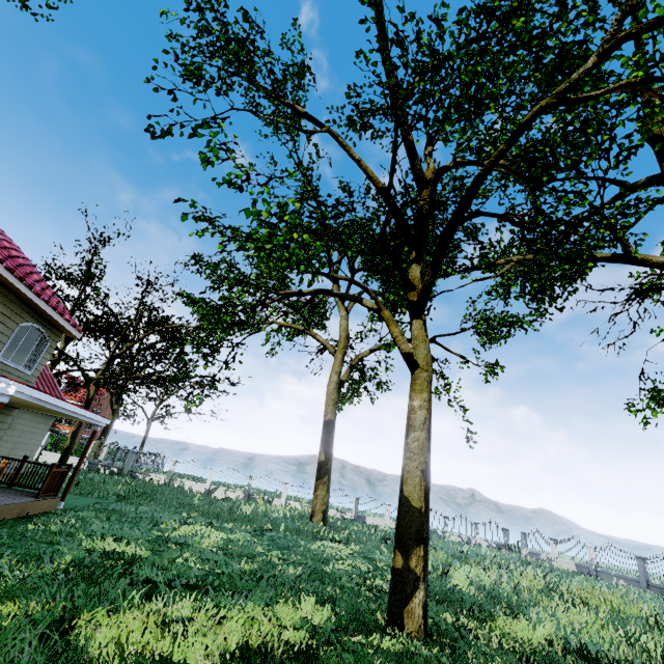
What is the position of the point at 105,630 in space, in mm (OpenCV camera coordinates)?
(-2814, 3703, 4121)

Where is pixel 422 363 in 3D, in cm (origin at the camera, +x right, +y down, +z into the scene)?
(263, 92, 962)

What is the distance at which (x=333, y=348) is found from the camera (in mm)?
26250

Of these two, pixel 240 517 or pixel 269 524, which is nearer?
pixel 269 524

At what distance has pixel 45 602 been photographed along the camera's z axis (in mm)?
4934

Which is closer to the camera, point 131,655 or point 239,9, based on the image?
point 131,655

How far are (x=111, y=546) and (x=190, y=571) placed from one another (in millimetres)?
2213

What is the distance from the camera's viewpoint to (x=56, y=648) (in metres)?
3.65

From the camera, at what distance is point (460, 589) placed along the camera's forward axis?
37.3ft

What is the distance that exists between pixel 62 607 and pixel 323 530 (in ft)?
54.6

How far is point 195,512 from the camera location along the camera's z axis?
1677 cm

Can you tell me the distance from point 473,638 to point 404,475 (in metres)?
3.32

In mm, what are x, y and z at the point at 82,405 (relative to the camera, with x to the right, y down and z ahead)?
(-29311, 8592, 39000)

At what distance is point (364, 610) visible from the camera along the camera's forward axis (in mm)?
7570

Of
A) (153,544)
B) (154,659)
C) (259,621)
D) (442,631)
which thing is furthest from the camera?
(153,544)

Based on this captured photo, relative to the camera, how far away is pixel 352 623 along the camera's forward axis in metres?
6.45

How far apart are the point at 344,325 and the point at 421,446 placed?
18.4 metres

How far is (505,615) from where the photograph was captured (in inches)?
349

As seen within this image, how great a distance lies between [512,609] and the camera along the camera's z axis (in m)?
9.05

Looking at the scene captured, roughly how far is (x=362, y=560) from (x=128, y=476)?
64.0 feet

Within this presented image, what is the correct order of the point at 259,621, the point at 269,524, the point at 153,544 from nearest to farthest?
1. the point at 259,621
2. the point at 153,544
3. the point at 269,524

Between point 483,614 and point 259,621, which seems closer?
point 259,621

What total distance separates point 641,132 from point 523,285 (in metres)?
5.24
